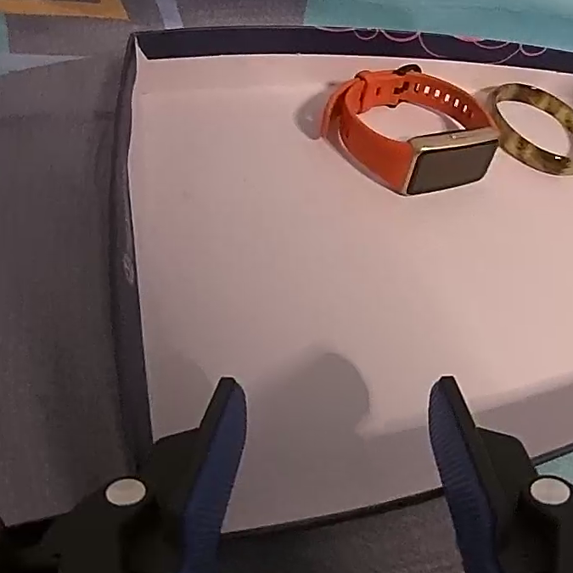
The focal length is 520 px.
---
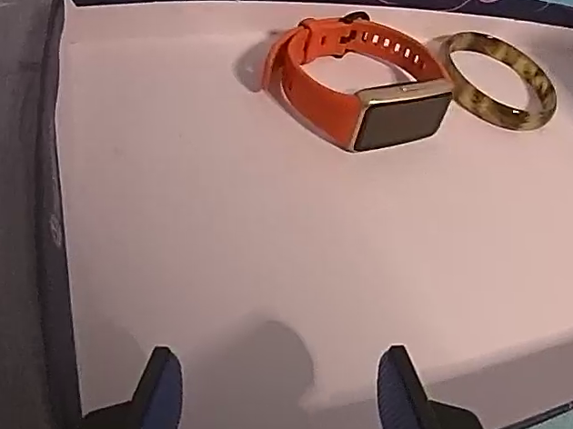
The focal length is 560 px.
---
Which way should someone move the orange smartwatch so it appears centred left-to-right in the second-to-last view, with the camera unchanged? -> left
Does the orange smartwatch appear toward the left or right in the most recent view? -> right
